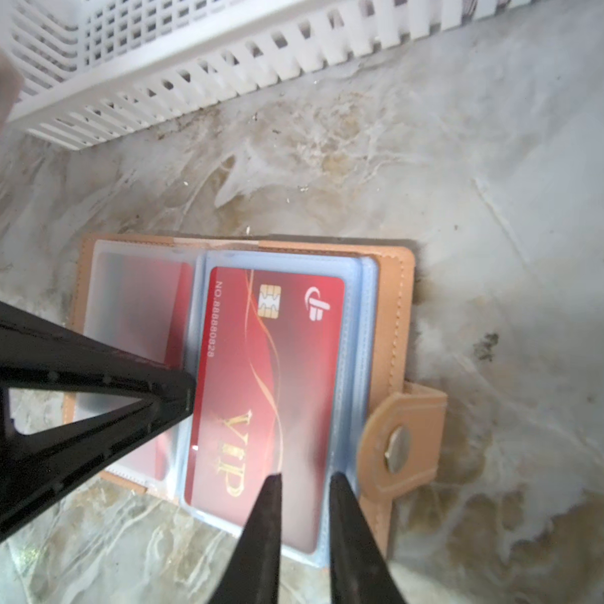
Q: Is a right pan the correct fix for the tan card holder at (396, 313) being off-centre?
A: Yes
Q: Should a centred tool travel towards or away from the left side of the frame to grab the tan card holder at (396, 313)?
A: Away from
